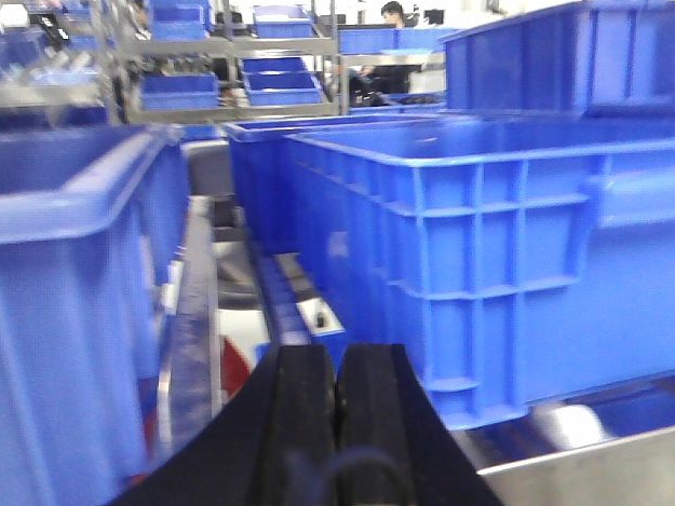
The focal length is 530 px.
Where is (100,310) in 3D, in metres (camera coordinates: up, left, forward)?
(-0.025, 0.103, 0.234)

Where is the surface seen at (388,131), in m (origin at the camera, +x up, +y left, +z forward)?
(0.172, -0.071, 0.745)

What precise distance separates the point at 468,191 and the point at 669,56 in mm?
750

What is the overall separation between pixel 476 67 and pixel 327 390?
0.969 meters

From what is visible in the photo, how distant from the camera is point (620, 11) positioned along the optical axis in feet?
2.590

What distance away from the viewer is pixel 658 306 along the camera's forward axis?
0.347 meters

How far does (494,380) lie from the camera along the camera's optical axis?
1.043 feet

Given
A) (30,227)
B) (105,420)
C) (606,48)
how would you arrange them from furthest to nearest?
(606,48), (105,420), (30,227)

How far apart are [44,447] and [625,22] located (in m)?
0.898

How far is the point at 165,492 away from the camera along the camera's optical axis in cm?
6.9

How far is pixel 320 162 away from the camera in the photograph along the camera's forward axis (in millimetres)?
462

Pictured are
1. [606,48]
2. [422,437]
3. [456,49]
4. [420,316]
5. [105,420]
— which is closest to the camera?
[422,437]

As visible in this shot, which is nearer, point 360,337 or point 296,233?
point 360,337

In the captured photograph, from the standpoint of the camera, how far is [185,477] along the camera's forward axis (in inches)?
2.83

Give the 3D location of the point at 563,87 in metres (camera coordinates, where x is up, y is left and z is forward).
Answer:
(0.249, -0.340, 0.807)

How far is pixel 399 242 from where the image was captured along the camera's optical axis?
1.009ft

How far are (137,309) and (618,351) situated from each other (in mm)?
293

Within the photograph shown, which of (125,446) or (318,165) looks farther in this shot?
(318,165)

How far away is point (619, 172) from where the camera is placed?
0.972ft

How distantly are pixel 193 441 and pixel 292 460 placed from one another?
15 mm

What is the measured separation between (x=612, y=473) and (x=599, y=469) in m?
0.022

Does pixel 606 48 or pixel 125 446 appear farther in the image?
pixel 606 48

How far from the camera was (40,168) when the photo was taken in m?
0.594
